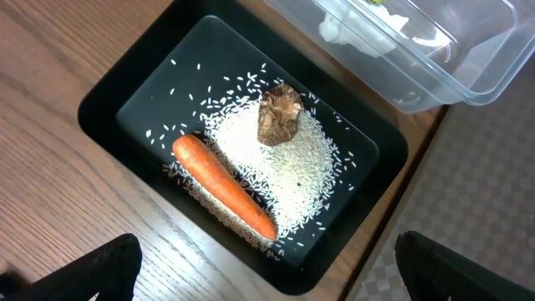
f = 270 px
What's the distance to the carrot from the camera position? Use millimeters. Leave out the unit.

253

Can you estimate how long the carrot is? Use millimeters. Leave out the unit.

128

The black tray @ x=205, y=33 — depth? Use millimeters. Leave out the unit.

296

How much is the width of the carrot? Use millimeters. Leave out the unit.

25

